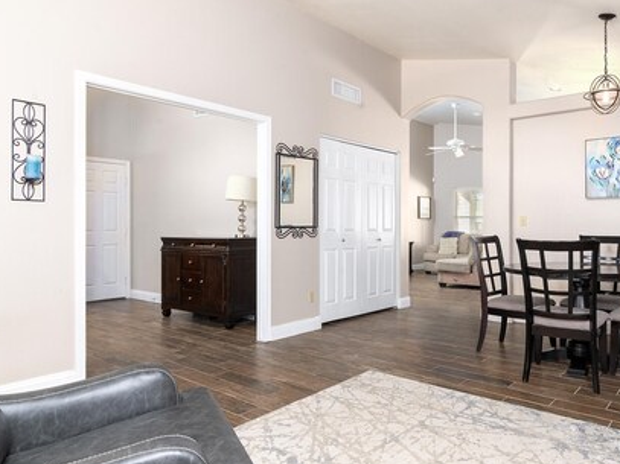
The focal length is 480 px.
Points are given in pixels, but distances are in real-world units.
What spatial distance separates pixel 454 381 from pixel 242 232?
3328 millimetres

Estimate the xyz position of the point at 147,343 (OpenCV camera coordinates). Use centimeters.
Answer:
(-148, 103, 474)

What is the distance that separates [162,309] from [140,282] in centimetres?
144

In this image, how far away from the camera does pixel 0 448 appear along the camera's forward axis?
1446 mm

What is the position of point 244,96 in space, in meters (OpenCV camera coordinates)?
(-0.56, -1.21, 4.40)

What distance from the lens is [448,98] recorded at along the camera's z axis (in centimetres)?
589

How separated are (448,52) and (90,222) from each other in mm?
5364

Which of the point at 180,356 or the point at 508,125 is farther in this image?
the point at 508,125

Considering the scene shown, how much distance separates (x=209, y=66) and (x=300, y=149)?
124 centimetres

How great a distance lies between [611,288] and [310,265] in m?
3.13

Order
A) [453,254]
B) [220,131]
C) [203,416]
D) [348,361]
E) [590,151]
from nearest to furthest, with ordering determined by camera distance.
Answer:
[203,416], [348,361], [590,151], [220,131], [453,254]

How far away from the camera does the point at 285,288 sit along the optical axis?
15.9 feet

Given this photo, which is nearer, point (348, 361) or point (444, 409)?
point (444, 409)

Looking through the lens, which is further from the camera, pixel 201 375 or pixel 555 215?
pixel 555 215

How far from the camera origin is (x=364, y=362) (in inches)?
153

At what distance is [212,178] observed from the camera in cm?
666

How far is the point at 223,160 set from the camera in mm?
6509

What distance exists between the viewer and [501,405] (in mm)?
2833

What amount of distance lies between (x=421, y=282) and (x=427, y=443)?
22.4ft

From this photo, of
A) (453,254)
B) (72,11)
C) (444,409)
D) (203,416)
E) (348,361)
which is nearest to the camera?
(203,416)

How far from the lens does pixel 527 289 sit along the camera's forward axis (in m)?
3.20

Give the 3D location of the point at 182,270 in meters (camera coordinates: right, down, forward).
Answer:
(-1.46, 0.44, 5.90)

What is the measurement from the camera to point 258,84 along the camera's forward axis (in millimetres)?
4518
